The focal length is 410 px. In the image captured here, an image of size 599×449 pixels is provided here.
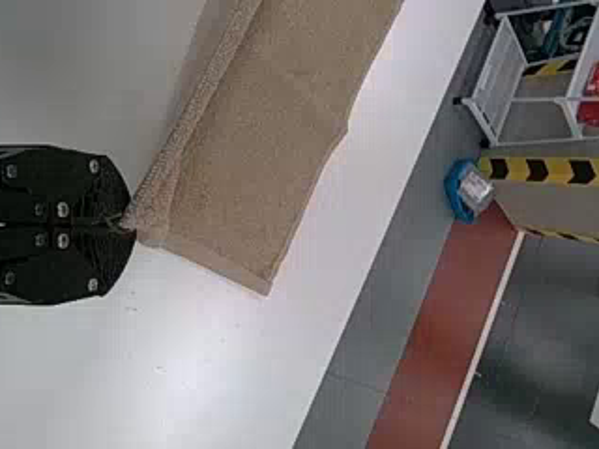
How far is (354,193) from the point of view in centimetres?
50.0

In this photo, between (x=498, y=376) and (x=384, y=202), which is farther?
(x=498, y=376)

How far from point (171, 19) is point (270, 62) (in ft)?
0.32

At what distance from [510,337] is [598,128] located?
173.8 centimetres

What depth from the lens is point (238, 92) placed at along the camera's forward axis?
0.37 meters

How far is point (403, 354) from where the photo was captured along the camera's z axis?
2160mm

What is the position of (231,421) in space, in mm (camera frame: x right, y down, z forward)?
(-72, 207, 421)

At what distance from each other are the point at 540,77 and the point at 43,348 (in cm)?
271.5

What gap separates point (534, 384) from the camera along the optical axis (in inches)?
145.06

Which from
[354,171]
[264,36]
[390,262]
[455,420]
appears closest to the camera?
[264,36]

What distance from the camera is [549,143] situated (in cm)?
211.6

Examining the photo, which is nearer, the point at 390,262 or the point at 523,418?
the point at 390,262

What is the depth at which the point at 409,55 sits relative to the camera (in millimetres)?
533

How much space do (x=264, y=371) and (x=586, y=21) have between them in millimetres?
2872

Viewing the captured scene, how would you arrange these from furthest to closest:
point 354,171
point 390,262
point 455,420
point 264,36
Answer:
point 455,420
point 390,262
point 354,171
point 264,36

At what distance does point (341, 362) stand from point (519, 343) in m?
2.15

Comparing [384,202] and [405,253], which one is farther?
[405,253]

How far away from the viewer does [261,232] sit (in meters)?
0.41

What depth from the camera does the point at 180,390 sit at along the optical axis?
0.38m

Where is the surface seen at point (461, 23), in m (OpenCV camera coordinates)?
(0.233, -0.292, 0.602)

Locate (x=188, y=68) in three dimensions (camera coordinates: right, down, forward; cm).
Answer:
(-9.6, -13.4, 34.1)

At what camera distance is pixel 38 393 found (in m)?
0.29

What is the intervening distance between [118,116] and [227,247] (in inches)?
5.88
